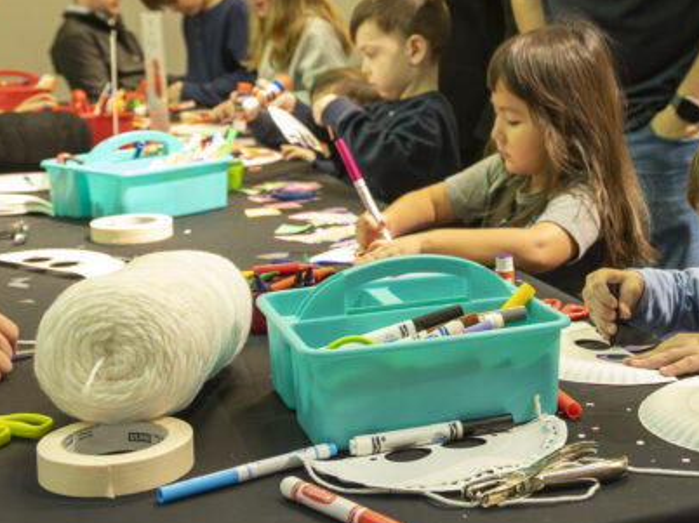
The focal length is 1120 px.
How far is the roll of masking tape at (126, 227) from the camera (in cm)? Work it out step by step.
Edges: (89, 229), (174, 229)
Real size across the line of sight: about 12.9 cm
Apparent size = 174 - 89 = 85 px
Distance = focal length * real size / apparent size = 1120 * 12.9 / 85 = 170.0 cm
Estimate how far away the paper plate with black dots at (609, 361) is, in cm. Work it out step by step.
Edges: (559, 367), (674, 379)
Real size across the line of sight: about 11.4 cm
Apparent size = sqrt((674 - 559)^2 + (379 - 367)^2) = 116 px
Distance = focal length * real size / apparent size = 1120 * 11.4 / 116 = 110.1 cm
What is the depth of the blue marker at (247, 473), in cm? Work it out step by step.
Edges: (155, 497), (338, 448)
Real size across the line of sight: about 14.2 cm
Apparent size = sqrt((338 - 155)^2 + (497 - 448)^2) = 189 px
Distance = focal length * real size / apparent size = 1120 * 14.2 / 189 = 84.1 cm
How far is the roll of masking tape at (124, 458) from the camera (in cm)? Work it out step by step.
Edges: (36, 464), (194, 454)
Real size across the line of sight: about 11.9 cm
Apparent size = sqrt((194 - 36)^2 + (464 - 454)^2) = 158 px
Distance = focal length * real size / apparent size = 1120 * 11.9 / 158 = 84.4 cm
